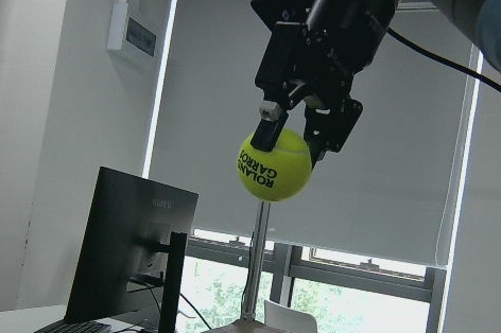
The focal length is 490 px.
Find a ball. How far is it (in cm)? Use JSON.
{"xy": [274, 176], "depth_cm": 42.3}
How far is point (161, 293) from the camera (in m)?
1.26
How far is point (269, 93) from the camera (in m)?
0.38
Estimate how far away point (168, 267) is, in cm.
118.2
